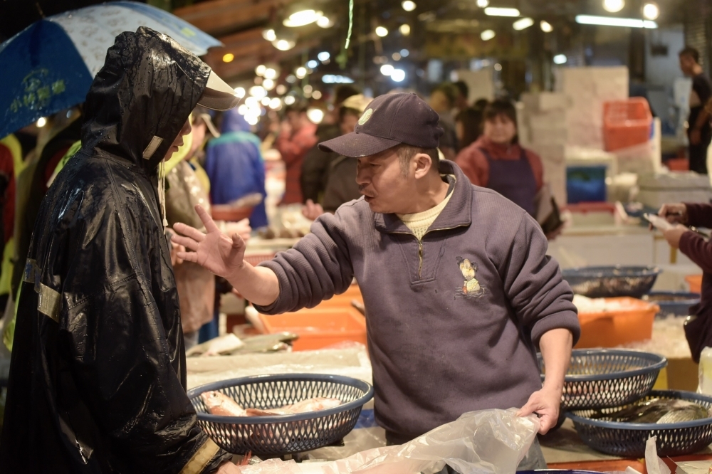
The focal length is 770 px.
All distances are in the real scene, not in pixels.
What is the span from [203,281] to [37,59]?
1.74 meters

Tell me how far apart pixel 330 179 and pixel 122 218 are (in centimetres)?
402

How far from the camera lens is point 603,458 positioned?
2863 millimetres

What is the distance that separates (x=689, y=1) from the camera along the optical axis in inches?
363

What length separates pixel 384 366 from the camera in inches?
109

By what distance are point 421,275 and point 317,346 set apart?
70.5 inches

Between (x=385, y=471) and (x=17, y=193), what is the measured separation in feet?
9.14

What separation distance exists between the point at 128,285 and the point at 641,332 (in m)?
3.17

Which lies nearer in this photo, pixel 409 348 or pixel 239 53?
pixel 409 348

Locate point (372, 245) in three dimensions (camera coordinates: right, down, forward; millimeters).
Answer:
(61, 30, 2816)

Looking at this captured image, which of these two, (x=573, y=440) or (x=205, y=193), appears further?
(x=205, y=193)

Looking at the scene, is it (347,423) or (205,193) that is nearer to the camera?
(347,423)

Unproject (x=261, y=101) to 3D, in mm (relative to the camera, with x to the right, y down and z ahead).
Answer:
(-6469, -9301, 52844)

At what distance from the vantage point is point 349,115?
257 inches

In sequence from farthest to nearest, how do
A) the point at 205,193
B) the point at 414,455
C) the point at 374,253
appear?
1. the point at 205,193
2. the point at 374,253
3. the point at 414,455

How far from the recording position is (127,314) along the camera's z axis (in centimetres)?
192

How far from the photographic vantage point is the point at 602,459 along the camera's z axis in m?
2.86

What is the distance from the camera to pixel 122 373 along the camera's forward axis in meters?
1.90

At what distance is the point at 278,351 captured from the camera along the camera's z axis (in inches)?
158

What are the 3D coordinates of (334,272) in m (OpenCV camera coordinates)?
(-0.08, 0.14, 2.95)

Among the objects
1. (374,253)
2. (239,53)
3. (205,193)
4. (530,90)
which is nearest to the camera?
(374,253)

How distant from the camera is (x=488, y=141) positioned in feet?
22.6

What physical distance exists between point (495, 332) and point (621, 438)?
0.64m
